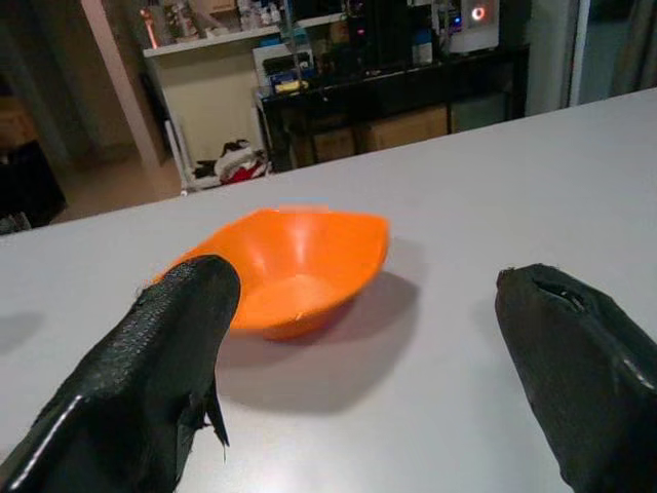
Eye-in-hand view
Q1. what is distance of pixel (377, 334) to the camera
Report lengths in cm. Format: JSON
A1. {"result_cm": 31.8}

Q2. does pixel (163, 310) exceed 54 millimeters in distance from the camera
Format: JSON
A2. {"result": true}

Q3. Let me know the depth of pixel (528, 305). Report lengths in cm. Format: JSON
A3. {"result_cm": 8.8}

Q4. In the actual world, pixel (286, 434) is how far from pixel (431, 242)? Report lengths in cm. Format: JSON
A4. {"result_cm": 24.6}

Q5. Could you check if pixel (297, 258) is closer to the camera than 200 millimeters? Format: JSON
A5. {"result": false}

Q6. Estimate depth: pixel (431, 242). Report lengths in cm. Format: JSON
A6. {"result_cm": 42.7}

